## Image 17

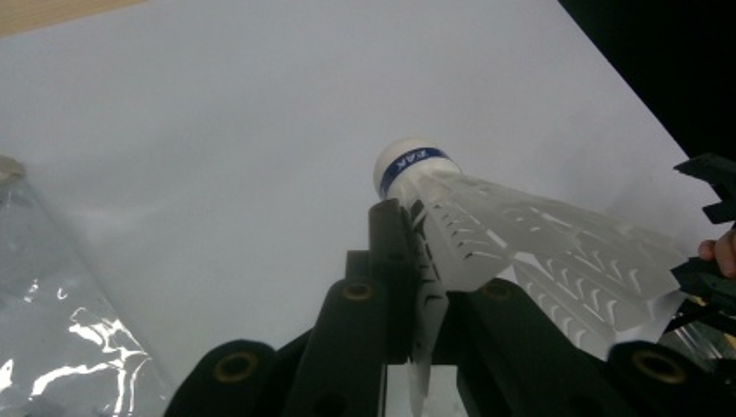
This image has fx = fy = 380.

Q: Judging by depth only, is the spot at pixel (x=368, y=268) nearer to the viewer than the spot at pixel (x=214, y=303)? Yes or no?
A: Yes.
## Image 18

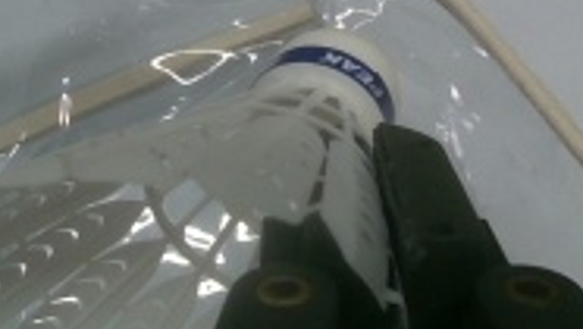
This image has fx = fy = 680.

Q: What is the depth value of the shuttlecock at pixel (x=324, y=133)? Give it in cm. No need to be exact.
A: Looks like 12 cm.
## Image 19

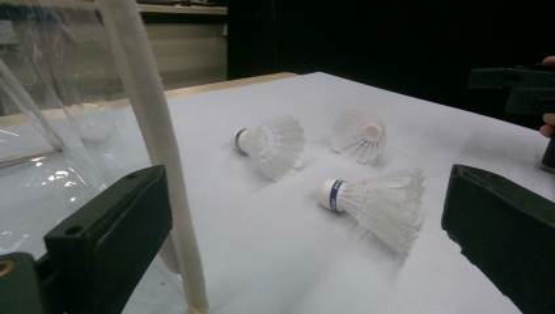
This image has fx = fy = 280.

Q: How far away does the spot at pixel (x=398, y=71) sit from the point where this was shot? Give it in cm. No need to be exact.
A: 83 cm, roughly.
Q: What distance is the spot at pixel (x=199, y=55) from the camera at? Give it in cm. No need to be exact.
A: About 146 cm.
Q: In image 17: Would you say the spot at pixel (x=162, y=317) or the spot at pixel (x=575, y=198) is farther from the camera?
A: Probably the spot at pixel (x=575, y=198).
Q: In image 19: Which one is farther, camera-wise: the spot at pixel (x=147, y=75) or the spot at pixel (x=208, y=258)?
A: Looks like the spot at pixel (x=208, y=258).
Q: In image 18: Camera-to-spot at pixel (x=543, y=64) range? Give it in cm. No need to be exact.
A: 36 cm, roughly.
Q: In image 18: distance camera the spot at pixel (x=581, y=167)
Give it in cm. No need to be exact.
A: Close to 35 cm.
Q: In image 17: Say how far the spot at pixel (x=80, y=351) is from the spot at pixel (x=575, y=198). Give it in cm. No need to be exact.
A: It's about 42 cm.
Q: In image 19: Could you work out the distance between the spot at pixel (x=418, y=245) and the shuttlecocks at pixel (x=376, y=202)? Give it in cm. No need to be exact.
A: 6 cm or so.
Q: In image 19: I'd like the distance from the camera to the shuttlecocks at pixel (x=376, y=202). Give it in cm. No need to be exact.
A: Estimated at 20 cm.
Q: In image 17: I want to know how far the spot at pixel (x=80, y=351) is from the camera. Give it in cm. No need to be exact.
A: The depth is 22 cm.
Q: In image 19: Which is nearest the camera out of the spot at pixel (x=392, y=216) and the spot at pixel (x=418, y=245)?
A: The spot at pixel (x=392, y=216) is in front.
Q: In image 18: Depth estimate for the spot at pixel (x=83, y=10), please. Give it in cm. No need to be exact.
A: About 33 cm from the camera.
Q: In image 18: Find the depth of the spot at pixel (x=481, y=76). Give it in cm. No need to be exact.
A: Roughly 35 cm.
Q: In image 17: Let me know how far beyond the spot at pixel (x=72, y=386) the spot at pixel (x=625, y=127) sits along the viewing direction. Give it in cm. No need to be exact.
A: It's 23 cm deeper.
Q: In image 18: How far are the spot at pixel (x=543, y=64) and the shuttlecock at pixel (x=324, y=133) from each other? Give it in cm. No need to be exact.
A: Somewhere around 28 cm.
